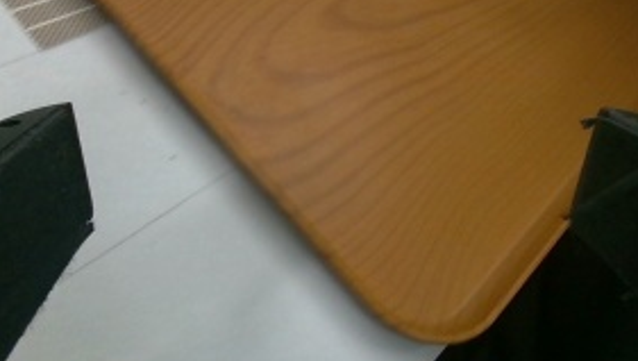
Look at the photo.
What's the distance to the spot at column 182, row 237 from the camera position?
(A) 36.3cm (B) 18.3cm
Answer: B
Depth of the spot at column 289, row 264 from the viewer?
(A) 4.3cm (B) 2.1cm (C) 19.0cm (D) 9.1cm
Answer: C
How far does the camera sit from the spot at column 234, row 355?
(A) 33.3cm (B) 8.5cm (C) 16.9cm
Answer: C
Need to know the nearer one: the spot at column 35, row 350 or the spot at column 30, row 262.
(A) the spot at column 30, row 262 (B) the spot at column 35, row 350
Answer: A
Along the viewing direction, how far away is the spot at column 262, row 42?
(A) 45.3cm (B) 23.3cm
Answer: B
